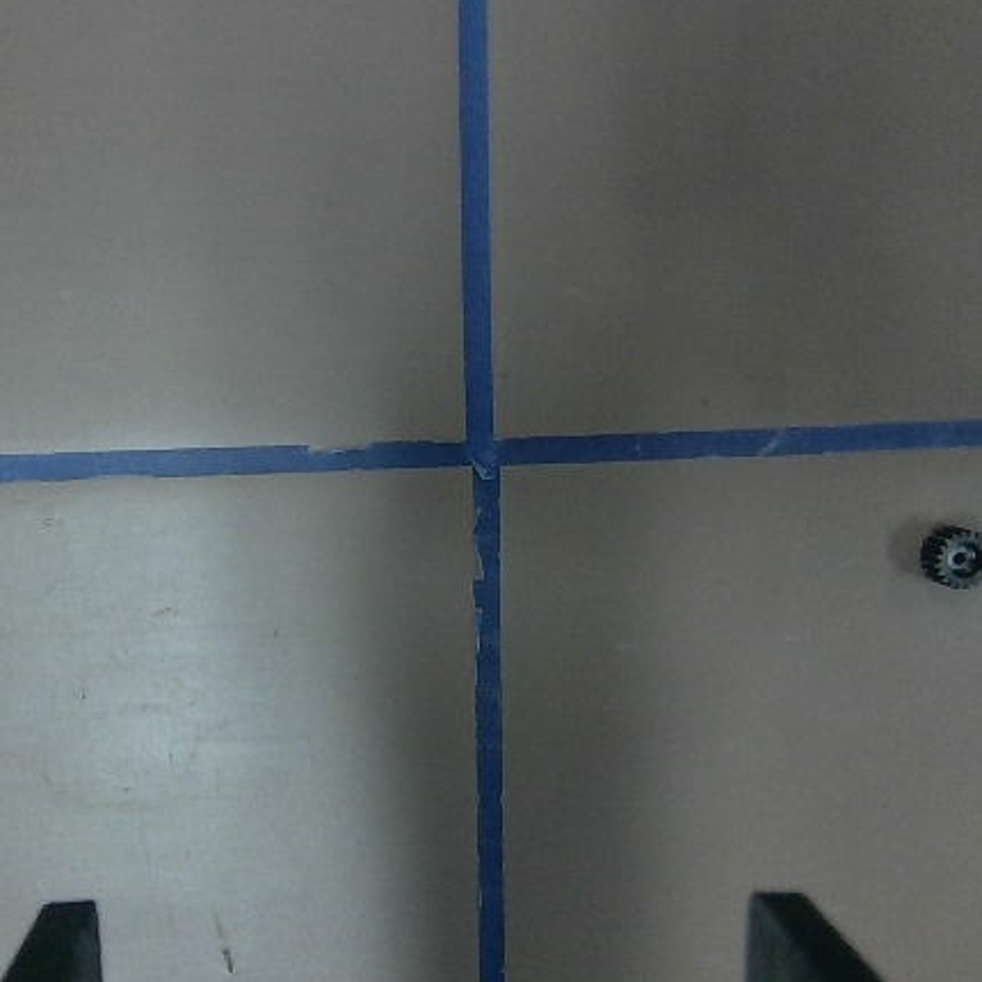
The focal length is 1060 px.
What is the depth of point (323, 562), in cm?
39.1
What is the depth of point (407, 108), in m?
0.36
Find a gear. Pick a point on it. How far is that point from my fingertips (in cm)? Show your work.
Where the fingertips would meet: at (417, 918), depth ≈ 16.0 cm
Gear: at (955, 551), depth ≈ 38.2 cm
Ahead = object depth - fingertip depth = 38.2 - 16.0 = 22.2 cm
Right of the fingertips ≈ 21.2 cm
Down from the fingertips ≈ -5.3 cm
Total distance = √(ahead² + right² + down²) = √(22.2² + 21.2² + (-5.3)²) = 31.2 cm
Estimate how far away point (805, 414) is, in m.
0.38
